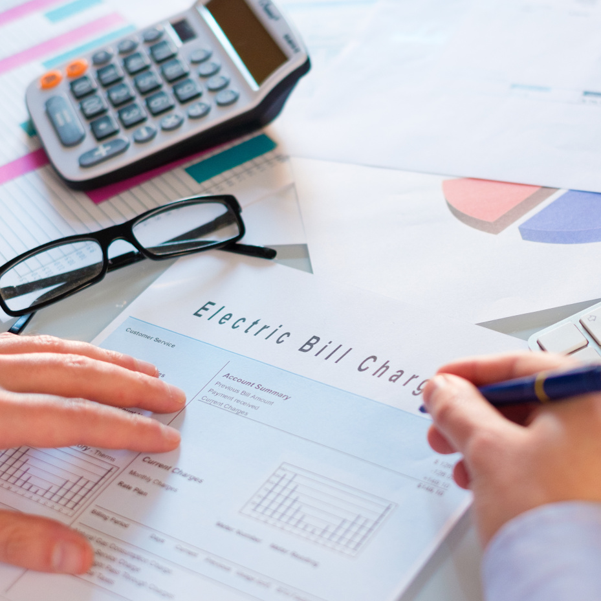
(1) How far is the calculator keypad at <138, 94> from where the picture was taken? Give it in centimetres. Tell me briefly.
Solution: 45.1 centimetres, roughly.
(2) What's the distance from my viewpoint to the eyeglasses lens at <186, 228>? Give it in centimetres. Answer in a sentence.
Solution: The camera is 41.8 centimetres from the eyeglasses lens at <186, 228>.
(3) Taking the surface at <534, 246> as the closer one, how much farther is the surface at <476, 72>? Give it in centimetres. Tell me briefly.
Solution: About 8.5 centimetres.
